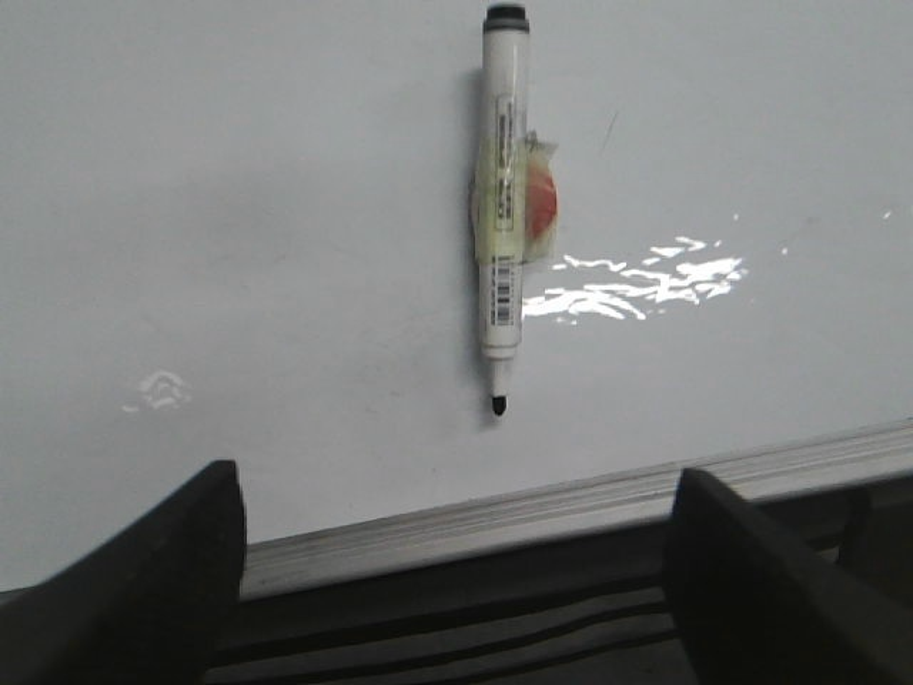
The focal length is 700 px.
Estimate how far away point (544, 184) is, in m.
0.244
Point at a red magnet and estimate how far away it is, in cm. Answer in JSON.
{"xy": [541, 207], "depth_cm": 24.2}
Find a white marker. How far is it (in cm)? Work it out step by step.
Pixel: (500, 214)
Endpoints: (478, 209), (523, 210)
Apparent span = √((523 - 478)² + (210 - 209)²) = 45 px
Physical span ≈ 1.5 cm
Distance = focal length · physical span / apparent span = 700 · 1.5 / 45 = 23.3 cm
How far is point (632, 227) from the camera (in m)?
0.256
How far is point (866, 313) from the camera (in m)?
0.259
